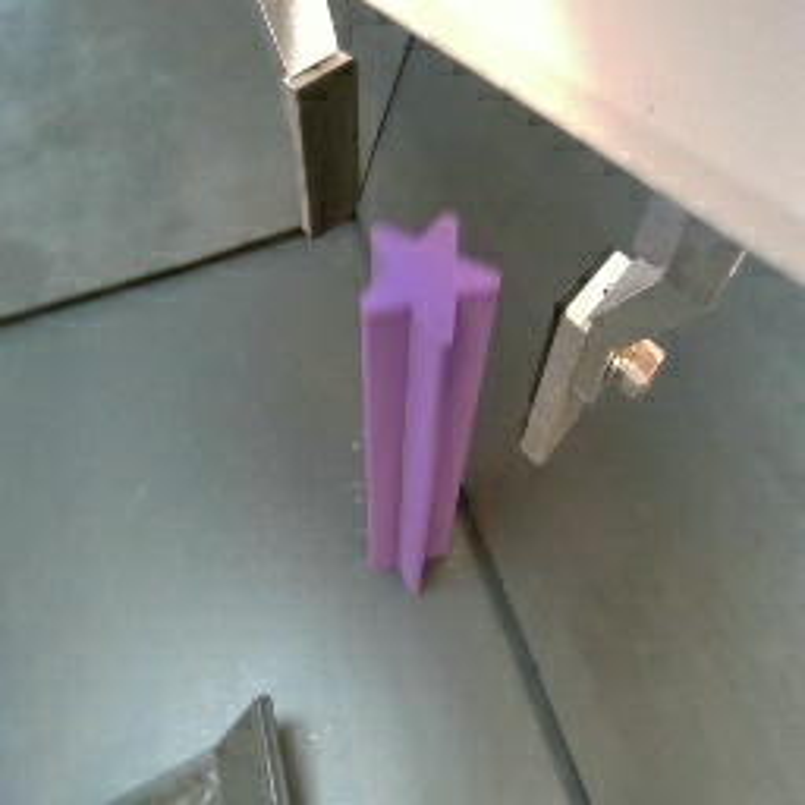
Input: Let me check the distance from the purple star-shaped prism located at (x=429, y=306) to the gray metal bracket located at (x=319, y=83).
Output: ~5.4 centimetres
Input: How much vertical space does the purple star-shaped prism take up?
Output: ~15.1 centimetres
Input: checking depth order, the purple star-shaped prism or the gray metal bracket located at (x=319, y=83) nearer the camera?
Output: the gray metal bracket
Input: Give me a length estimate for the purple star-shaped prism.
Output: ~14.7 centimetres
